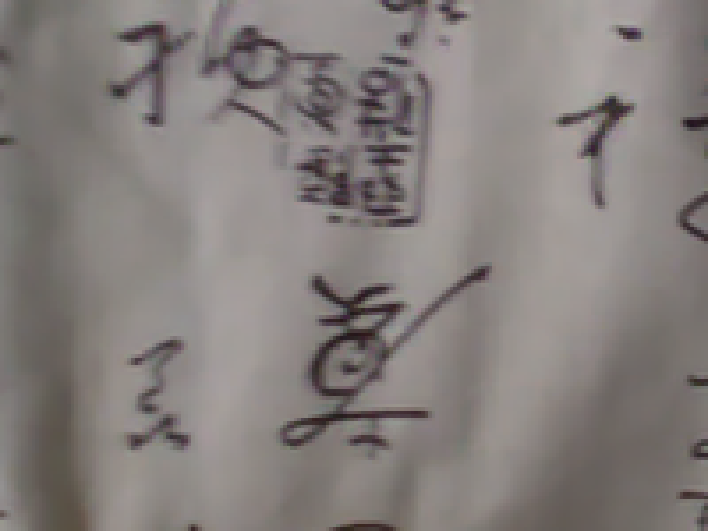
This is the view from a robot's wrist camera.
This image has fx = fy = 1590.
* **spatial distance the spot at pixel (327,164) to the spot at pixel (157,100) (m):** 0.033
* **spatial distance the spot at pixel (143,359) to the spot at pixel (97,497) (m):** 0.027
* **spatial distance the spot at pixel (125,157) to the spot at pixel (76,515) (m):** 0.067
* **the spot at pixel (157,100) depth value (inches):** 12.1
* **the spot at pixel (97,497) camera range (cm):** 30.6
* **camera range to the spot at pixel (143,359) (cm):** 30.6
